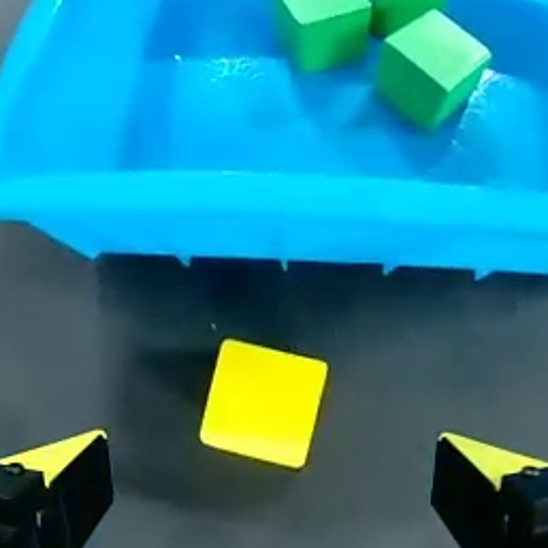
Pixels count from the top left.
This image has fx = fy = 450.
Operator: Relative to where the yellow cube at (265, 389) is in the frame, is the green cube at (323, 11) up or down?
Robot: up
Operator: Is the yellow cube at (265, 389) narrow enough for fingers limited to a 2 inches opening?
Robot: yes
